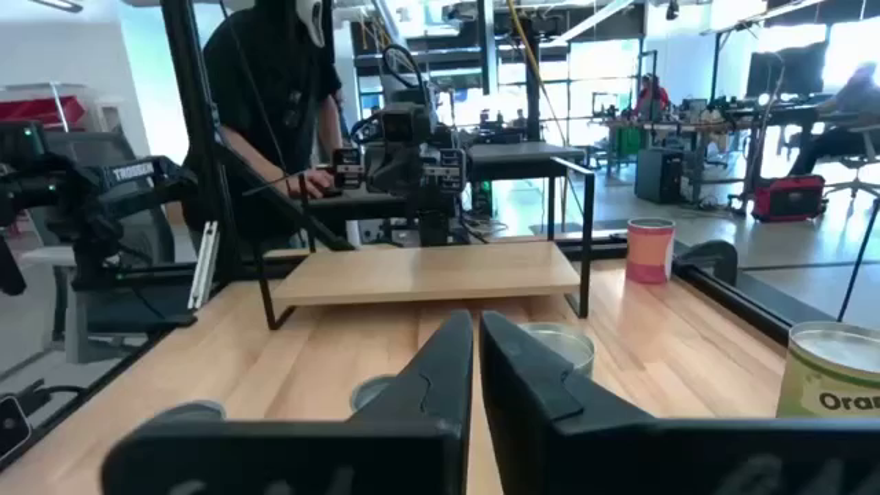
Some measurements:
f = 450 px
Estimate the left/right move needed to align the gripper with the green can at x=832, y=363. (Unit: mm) It's 231 millimetres to the right.
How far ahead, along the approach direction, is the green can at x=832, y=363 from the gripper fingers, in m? Approx. 0.133 metres.
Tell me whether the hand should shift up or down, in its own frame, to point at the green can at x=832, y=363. You'd move down.
